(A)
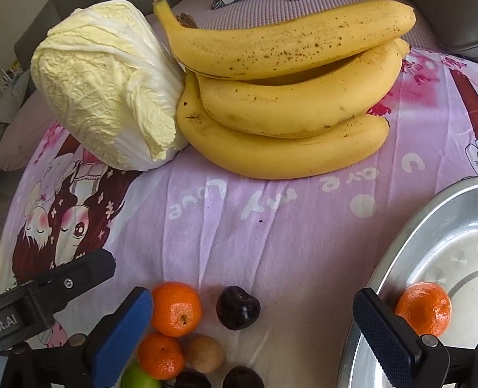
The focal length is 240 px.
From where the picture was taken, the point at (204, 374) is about 13.9 cm away.
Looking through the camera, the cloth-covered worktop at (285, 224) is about 17.1 cm away.
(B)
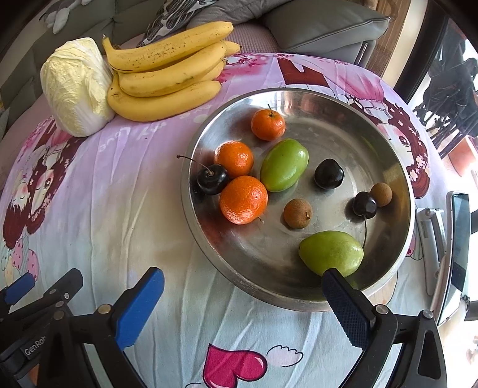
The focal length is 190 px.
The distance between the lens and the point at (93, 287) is 14.1 cm.
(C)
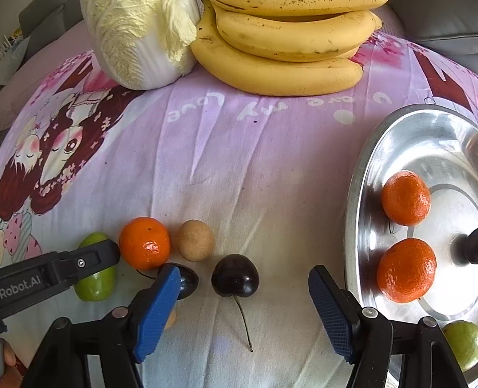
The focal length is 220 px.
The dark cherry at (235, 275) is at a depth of 12.1 cm.
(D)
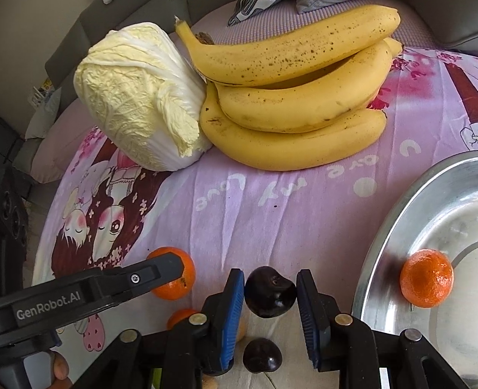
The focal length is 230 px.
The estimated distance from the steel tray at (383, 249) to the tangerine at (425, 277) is 3.3 cm.
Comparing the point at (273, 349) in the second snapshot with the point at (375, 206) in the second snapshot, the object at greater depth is the point at (375, 206) in the second snapshot.
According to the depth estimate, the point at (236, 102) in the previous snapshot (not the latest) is 19.4 cm from the camera.
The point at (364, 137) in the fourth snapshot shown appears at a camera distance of 17.5 cm.
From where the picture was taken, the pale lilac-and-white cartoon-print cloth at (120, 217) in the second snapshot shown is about 17.6 cm away.
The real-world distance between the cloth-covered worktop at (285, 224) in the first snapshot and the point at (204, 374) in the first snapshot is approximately 13.0 cm.
